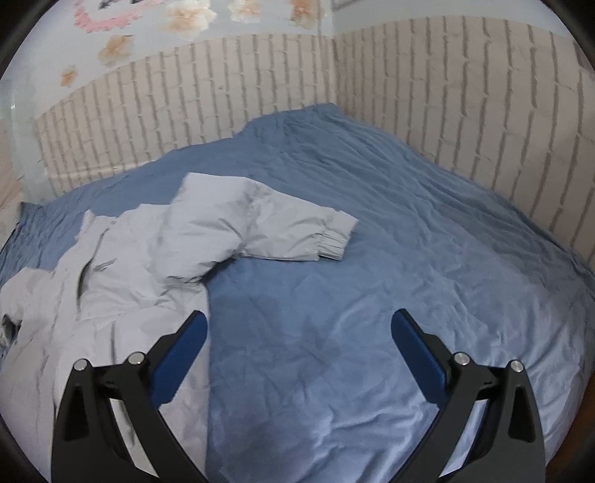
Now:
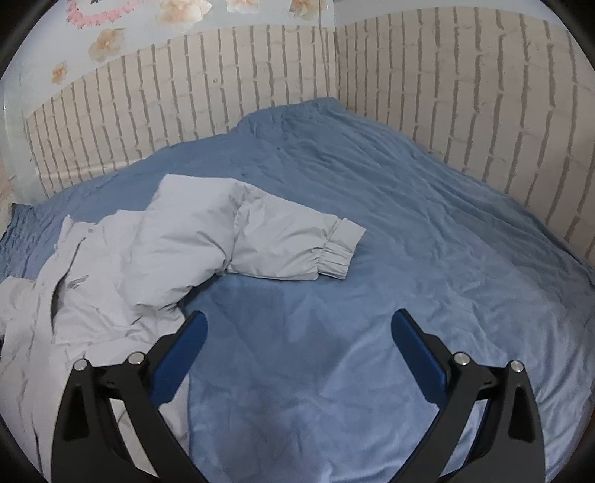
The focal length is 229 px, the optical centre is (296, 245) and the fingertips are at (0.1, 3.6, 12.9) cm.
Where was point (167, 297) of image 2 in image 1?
[195, 270]
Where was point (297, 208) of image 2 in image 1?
[300, 202]
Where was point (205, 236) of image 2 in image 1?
[225, 222]
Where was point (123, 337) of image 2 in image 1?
[152, 306]
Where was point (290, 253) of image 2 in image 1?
[295, 238]
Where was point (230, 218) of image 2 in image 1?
[244, 210]
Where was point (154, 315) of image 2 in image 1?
[180, 287]
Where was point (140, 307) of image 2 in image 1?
[170, 280]
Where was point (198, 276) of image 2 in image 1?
[220, 254]
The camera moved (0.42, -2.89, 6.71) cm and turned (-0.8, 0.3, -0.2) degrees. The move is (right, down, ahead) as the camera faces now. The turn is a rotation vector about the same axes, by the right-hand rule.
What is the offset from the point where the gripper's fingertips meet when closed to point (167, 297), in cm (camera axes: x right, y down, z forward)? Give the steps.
Match in image 1: (195, 270)
Lens distortion: too large to triangulate
Depth by eye ≈ 22.9 cm
Right of the camera ≈ -14.8 cm
Down from the camera ≈ 6.0 cm
Offset = (right, down, depth) - fingertips = (-14.8, 6.0, 22.9) - (0.1, 3.6, 12.9) = (-14.9, 2.4, 10.0) cm
Between the fingers? no
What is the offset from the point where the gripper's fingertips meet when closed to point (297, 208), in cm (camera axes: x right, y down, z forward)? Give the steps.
Match in image 1: (300, 202)
Lens distortion: small
Corrected for the turn = (300, 202) rotated by (0.8, -0.3, 0.2) degrees = (299, 199)
Parallax in y = 199 - 208 = -9 px, too small to triangulate
Depth by eye ≈ 36.7 cm
Right of the camera = (x - centre x) * depth / focal length = (297 - 296) * 36.7 / 229 = 0.2 cm
Down from the camera = (y - centre y) * depth / focal length = (208 - 245) * 36.7 / 229 = -5.9 cm
Offset = (right, down, depth) - fingertips = (0.2, -5.9, 36.7) - (0.1, 3.6, 12.9) = (0.1, -9.5, 23.8) cm
Between the fingers? no
